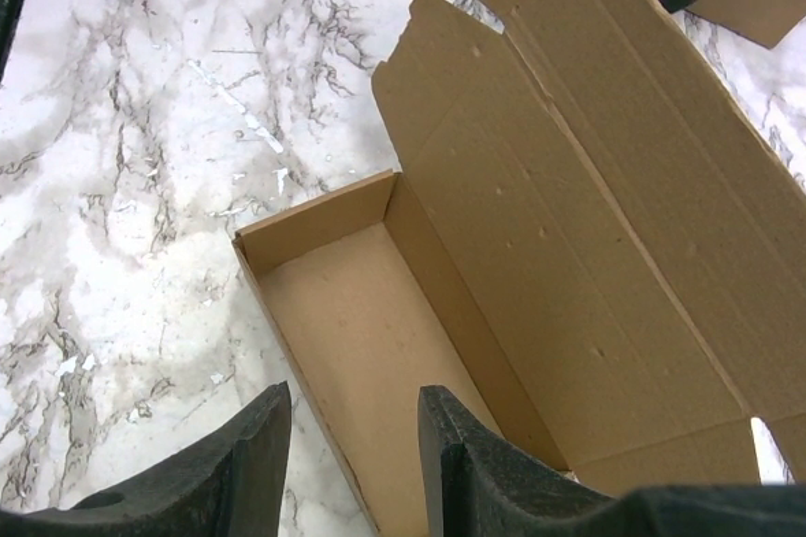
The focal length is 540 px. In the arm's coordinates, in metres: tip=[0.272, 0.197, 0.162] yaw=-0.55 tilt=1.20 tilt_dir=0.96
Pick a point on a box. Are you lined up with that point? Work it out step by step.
Box: at (585, 256)
Where the gripper would land if lowered vertically: (321, 448)
Error right in the image ≈ 0.096 m
Error up in the image ≈ 0.063 m
Image right, in the arm's axes = (cos(yaw), sin(yaw)) = (cos(-0.55), sin(-0.55)) = (0.853, -0.523)
Image up, in the arm's axes = (-sin(yaw), cos(yaw)) = (0.523, 0.853)
Move = error right * image right + error up * image up = 0.096 * (0.853, -0.523) + 0.063 * (0.523, 0.853) = (0.115, 0.004) m
New position = tip + move = (0.272, 0.197) + (0.115, 0.004) = (0.387, 0.201) m
Length of the move = sqrt(0.115^2 + 0.004^2) = 0.115 m
Lined up (within 0.02 m)? 0.115 >= 0.02, so no
